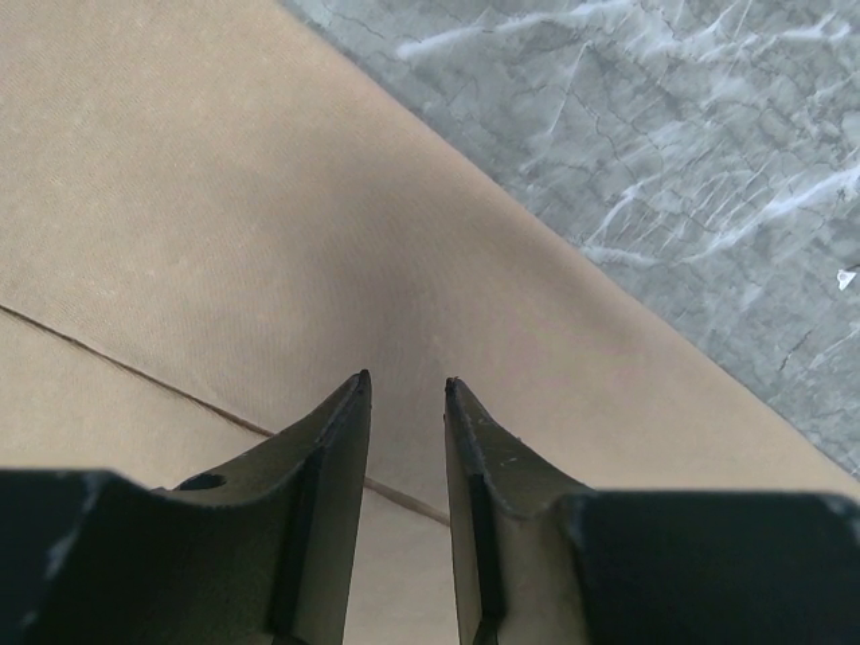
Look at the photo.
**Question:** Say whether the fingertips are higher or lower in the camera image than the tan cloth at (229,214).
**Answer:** In the camera image, the fingertips appear lower than the tan cloth at (229,214).

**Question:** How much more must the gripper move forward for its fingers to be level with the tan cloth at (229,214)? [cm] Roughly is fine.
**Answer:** The tan cloth at (229,214): 3 cm.

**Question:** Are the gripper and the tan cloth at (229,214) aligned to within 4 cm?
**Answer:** no

